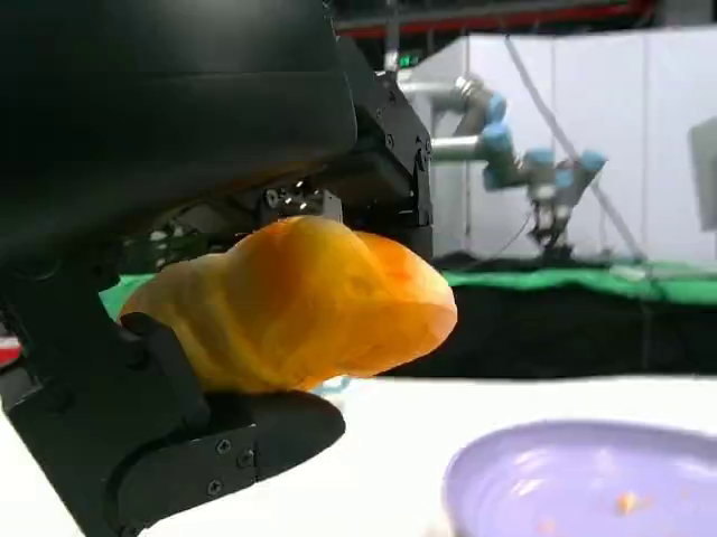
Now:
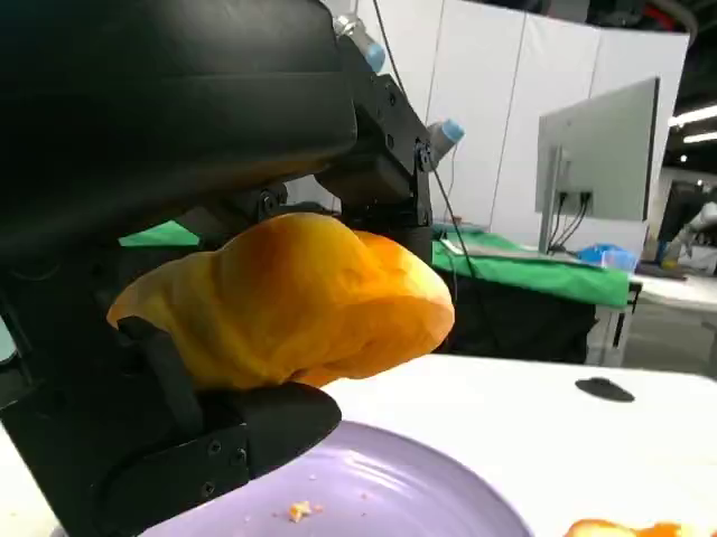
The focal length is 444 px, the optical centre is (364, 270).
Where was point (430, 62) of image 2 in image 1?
[550, 103]
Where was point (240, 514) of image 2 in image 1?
[567, 507]
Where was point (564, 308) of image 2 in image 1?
out of view
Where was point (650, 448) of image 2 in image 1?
out of view
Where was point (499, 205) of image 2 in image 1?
[652, 233]
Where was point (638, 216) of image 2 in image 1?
out of view
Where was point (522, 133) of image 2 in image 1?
[666, 153]
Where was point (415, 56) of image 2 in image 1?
[533, 101]
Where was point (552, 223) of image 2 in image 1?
out of view
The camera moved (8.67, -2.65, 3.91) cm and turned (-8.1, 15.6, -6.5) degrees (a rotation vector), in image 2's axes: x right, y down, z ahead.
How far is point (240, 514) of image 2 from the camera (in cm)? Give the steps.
In image 1: (567, 507)
Lens distortion: small
Corrected for the turn = (567, 507) rotated by (8.1, -15.6, 6.5) degrees = (406, 430)
Disparity in x = 406 − 240 = 166 px
Pixels from centre = 406 − 364 = 42 px
Depth = (focal length × move right − pixels from centre × move ahead) ÷ disparity = (444 × 8.67 − 42 × 3.91) ÷ 166 = (3849.48 − 164.22) ÷ 166 = 3685.26 ÷ 166 = 22.2 cm
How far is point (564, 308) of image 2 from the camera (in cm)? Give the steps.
In image 1: out of view, so can't triangulate
Estimated depth ≈ 81.0 cm
